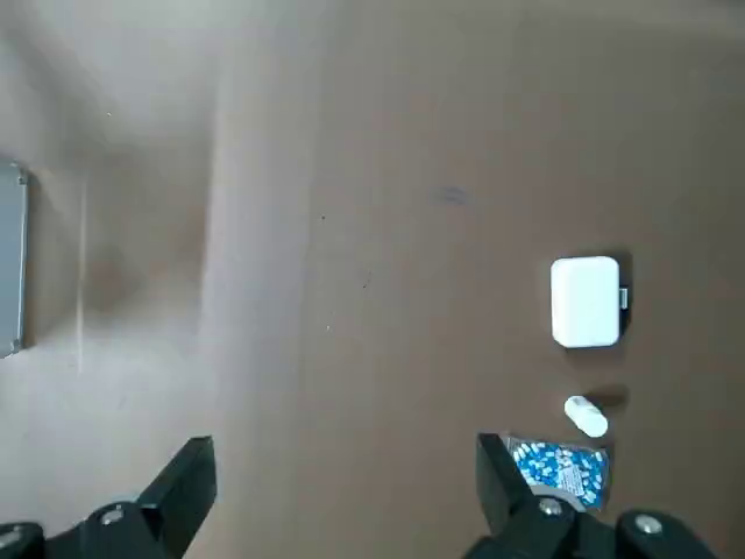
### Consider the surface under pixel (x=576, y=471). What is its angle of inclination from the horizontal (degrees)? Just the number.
6

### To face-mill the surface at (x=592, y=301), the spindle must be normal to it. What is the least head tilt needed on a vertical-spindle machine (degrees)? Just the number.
1

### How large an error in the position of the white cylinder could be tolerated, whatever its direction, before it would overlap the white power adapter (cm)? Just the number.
7.3

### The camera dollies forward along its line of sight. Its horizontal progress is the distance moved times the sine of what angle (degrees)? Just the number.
7

